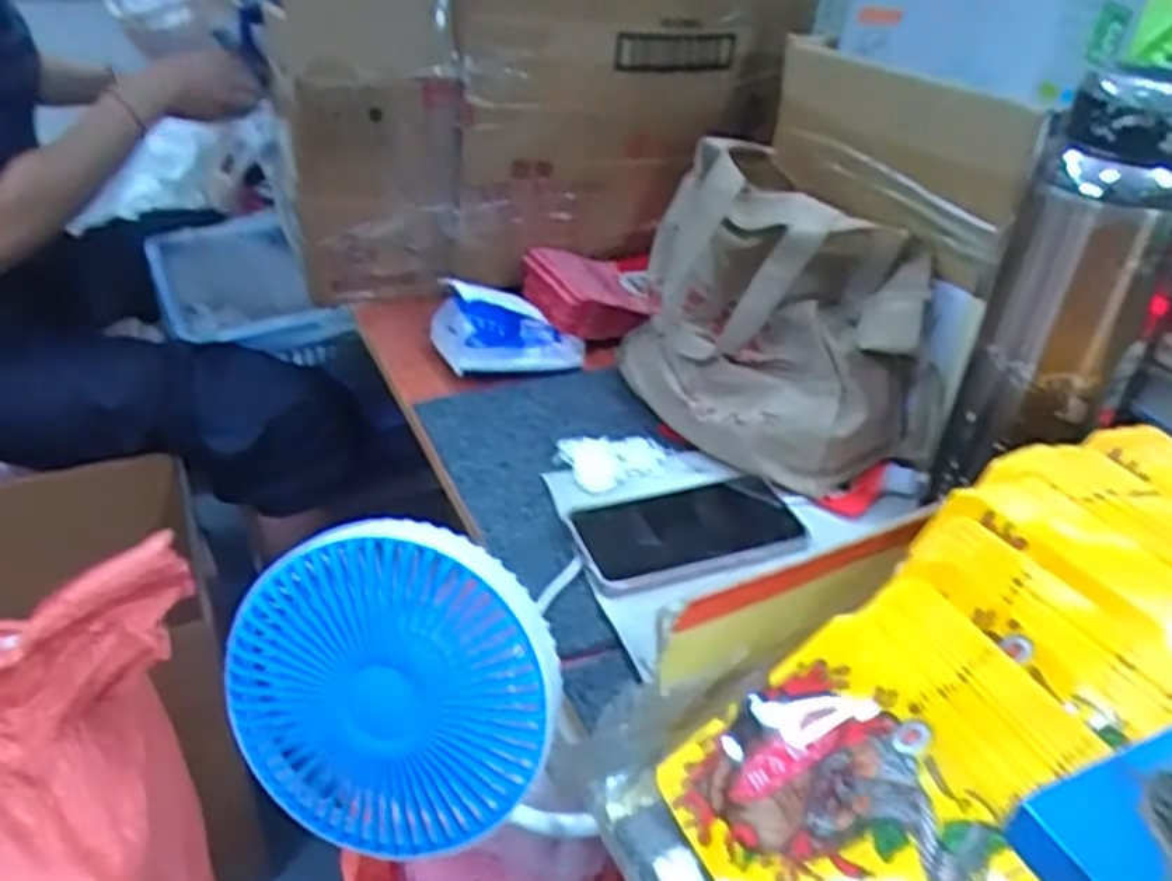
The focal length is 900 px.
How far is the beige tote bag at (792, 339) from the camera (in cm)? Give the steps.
Edge pixels: (650, 258), (912, 387)
Actual span: about 22.5 cm
Span in pixels = sqrt((912 - 650)^2 + (387 - 258)^2) = 292 px
Depth = focal length * actual span / span in pixels = 900 * 22.5 / 292 = 69.3 cm
